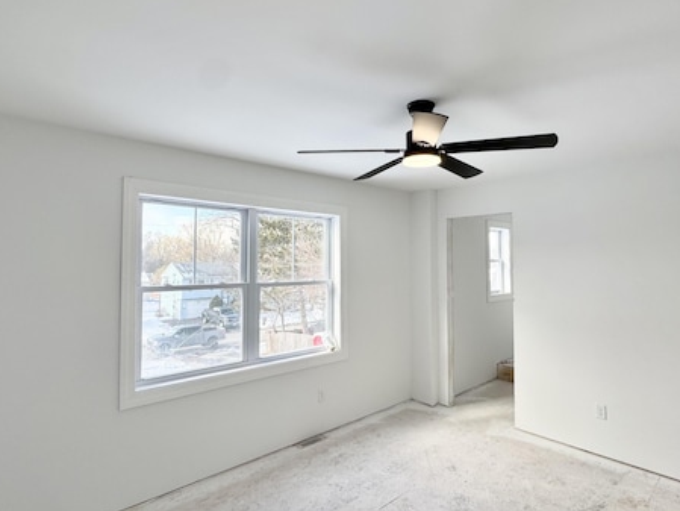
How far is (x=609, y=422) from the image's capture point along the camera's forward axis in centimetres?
331

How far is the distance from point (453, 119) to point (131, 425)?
9.40 ft

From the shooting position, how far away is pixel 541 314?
3.77 m

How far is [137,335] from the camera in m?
2.94

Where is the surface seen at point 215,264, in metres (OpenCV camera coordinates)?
(-0.99, 0.07, 3.42)

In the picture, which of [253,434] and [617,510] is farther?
[253,434]

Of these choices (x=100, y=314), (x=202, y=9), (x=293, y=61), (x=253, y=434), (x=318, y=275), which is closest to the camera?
(x=202, y=9)

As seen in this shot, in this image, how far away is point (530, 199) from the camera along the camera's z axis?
151 inches

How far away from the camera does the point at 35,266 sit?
256cm

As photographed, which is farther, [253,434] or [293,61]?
[253,434]

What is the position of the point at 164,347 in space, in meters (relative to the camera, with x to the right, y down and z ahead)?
(-1.28, 0.68, 3.16)

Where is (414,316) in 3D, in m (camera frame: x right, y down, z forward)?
(0.89, 0.71, 4.83)

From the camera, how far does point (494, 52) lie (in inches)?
65.4

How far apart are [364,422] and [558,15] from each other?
149 inches

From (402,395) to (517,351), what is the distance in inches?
57.0

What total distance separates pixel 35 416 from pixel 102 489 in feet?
2.09

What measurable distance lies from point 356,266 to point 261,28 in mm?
2933

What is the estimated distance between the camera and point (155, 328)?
3118 millimetres

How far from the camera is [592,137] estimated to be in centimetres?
270

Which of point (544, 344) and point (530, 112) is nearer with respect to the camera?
point (530, 112)

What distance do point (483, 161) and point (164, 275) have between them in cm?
264

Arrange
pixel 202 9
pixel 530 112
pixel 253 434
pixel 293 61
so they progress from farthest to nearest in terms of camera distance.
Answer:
pixel 253 434
pixel 530 112
pixel 293 61
pixel 202 9

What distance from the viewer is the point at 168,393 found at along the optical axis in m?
3.01
